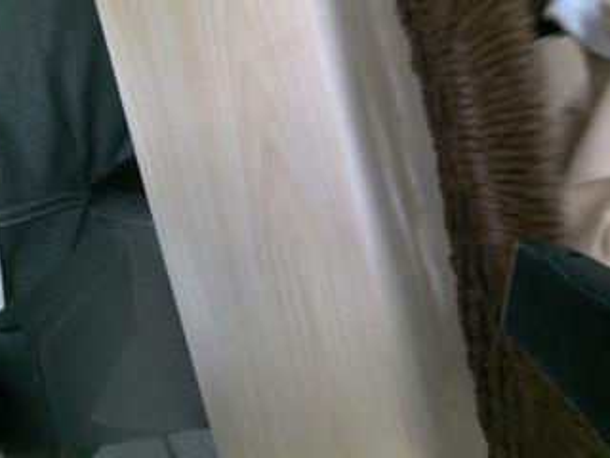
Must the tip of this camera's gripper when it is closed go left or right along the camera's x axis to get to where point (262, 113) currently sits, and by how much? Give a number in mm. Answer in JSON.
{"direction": "left", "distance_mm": 25}

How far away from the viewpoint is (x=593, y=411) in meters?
0.074

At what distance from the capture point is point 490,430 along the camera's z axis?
21.2 centimetres

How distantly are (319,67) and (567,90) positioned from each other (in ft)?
0.375

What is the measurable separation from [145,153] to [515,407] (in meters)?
0.215

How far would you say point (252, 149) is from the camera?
21.8cm

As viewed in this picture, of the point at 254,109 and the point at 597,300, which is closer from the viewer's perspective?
the point at 597,300

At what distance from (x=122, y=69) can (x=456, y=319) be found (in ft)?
0.727

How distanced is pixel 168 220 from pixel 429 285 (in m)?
0.143

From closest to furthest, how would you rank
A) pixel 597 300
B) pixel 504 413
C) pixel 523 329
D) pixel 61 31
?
1. pixel 597 300
2. pixel 523 329
3. pixel 504 413
4. pixel 61 31

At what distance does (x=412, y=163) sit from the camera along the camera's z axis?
0.702ft

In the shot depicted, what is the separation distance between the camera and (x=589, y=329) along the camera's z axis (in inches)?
2.89

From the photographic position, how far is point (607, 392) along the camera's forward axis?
0.071 meters

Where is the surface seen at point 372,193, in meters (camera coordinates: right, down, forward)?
(0.035, -0.018, 0.216)

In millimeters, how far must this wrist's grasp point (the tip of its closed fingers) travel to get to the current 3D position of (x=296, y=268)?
111

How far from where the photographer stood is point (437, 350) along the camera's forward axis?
222mm

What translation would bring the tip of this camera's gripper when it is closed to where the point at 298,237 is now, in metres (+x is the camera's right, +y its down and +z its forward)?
(-0.006, -0.002, 0.108)

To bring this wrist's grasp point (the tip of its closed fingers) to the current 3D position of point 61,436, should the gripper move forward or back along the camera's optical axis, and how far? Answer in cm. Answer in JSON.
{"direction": "back", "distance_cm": 5.0}

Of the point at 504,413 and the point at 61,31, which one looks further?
the point at 61,31

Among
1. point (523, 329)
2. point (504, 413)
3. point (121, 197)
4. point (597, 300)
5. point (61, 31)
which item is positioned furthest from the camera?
point (121, 197)

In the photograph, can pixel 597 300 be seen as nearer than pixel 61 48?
Yes

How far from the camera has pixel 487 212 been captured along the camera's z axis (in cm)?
14.5

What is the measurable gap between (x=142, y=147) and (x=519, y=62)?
18.4cm

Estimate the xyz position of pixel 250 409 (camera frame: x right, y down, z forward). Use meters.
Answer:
(-0.031, 0.101, 0.231)

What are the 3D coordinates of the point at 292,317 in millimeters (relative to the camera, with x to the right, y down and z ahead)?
(-7, 48, 225)

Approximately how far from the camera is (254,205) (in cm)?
22.0

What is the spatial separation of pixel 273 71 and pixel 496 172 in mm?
129
